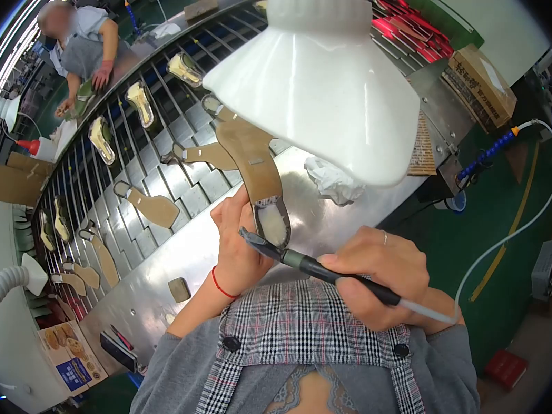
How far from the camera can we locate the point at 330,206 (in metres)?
0.43

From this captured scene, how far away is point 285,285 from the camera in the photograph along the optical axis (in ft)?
0.92

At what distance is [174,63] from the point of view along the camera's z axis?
1.678 feet

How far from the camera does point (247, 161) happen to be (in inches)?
8.56

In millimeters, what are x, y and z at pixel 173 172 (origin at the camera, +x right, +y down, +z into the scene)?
(-275, -93, 521)

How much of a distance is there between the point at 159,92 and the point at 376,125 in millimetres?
1121

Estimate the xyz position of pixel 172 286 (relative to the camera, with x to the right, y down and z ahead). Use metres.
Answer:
(-0.241, 0.184, 0.429)

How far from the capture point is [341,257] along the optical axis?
14.4 centimetres

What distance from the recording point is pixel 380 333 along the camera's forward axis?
183 mm

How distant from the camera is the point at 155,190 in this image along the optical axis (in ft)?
1.71

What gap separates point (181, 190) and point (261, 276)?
0.37m

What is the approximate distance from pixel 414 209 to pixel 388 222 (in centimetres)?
12.0

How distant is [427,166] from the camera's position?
40.4 cm

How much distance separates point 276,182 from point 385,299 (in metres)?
0.15

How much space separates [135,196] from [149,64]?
60.5 centimetres

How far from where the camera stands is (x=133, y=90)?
0.51 metres

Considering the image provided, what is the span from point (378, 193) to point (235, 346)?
394mm

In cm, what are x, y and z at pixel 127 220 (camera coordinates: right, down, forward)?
(-45.0, 3.7, 52.8)
